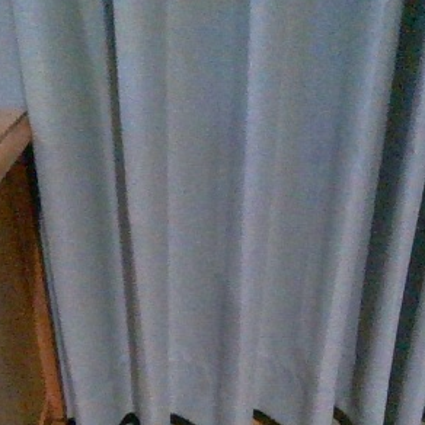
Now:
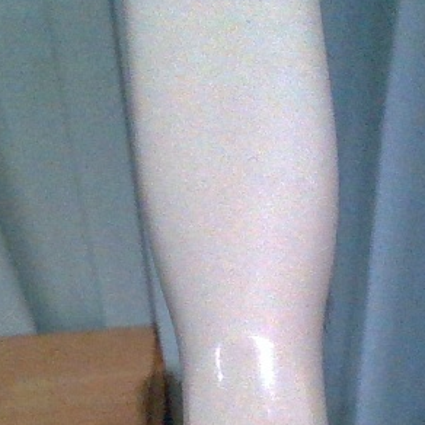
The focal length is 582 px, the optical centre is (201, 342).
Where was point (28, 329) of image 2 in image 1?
out of view
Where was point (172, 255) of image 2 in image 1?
out of view
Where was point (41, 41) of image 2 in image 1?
out of view
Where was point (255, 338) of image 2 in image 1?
out of view
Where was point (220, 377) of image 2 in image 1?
out of view
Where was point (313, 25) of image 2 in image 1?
out of view
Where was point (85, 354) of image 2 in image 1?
out of view
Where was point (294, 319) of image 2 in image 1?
out of view
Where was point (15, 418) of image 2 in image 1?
out of view
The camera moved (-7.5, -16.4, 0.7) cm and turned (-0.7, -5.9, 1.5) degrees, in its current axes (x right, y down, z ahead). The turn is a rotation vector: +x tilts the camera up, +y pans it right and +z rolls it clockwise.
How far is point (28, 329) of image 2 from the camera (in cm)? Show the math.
Same point in image 1: out of view, so can't triangulate
Depth by eye ≈ 75.3 cm
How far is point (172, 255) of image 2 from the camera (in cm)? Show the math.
Same point in image 1: out of view, so can't triangulate
Depth by eye ≈ 9.4 cm
